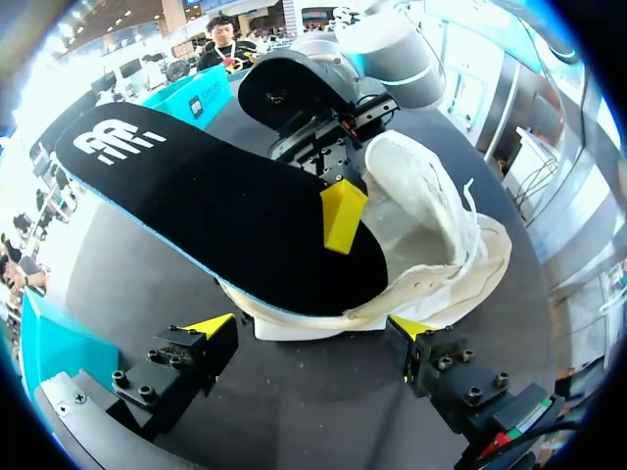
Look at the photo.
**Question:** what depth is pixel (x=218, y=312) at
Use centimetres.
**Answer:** Maybe 19.3 centimetres.

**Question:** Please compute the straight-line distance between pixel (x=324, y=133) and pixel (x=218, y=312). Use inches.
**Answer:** Close to 7.7 inches.

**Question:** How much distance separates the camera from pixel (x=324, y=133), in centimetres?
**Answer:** 13.9 centimetres, roughly.

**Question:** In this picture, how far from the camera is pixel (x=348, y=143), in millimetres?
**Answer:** About 135 millimetres.

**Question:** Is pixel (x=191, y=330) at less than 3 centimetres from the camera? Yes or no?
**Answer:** No

